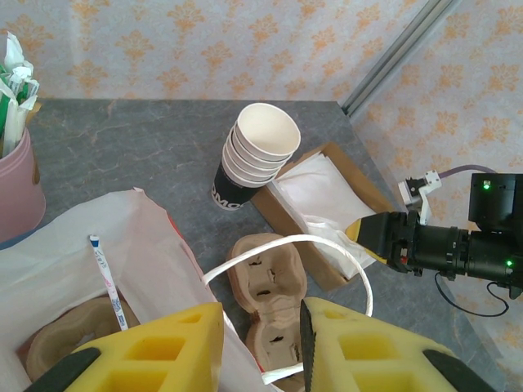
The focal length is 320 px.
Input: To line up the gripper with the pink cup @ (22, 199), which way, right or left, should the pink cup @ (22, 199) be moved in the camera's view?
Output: right
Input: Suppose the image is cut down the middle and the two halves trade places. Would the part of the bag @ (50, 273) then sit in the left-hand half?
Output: no
